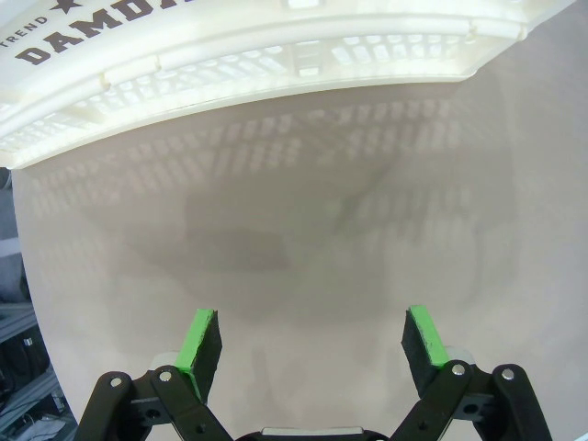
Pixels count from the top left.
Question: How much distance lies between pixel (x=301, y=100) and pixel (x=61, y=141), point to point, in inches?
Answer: 7.0

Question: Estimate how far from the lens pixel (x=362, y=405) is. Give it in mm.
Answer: 221

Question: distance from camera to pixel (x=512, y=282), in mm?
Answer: 204

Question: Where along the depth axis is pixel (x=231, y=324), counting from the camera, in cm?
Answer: 22.1

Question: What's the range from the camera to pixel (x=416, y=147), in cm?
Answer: 20.0

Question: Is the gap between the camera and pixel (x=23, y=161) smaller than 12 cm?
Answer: No

